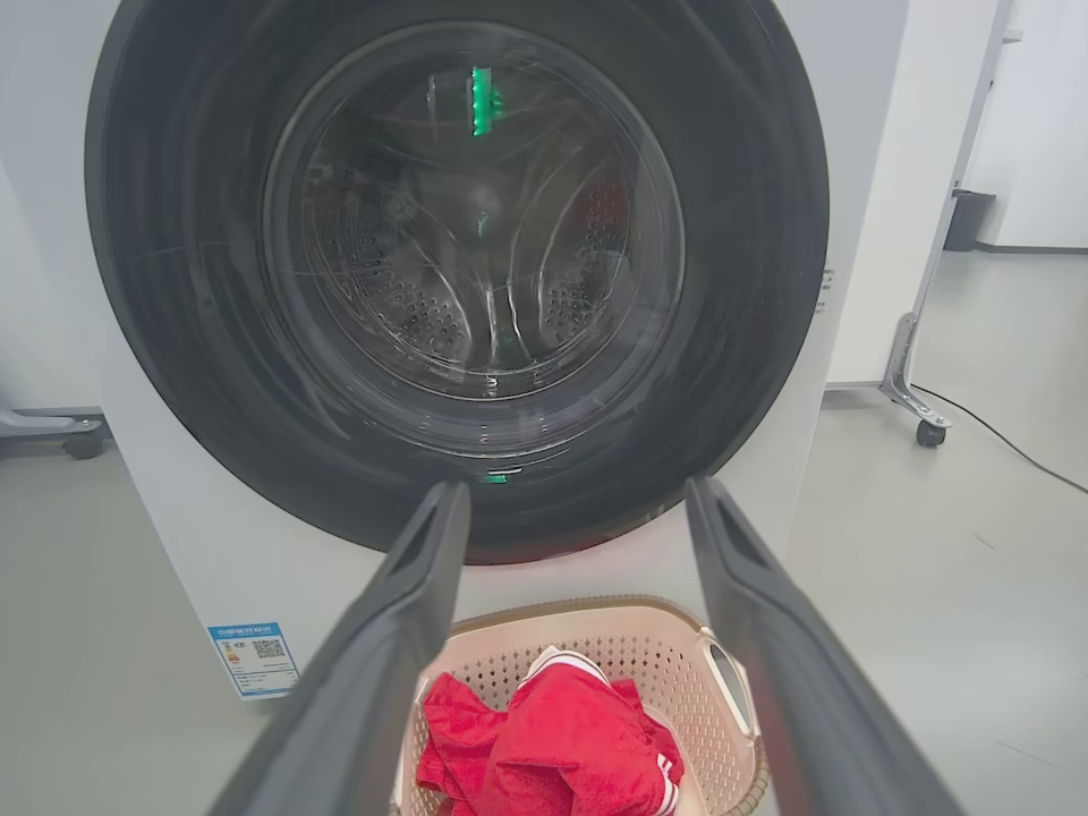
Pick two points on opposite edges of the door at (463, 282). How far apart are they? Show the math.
True size ≈ 45.3 cm
Edges: (104, 282), (819, 282)
Size in the image = 819 - 104 = 715 px
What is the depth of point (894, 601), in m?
0.727
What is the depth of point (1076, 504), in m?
0.927
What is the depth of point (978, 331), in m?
1.716
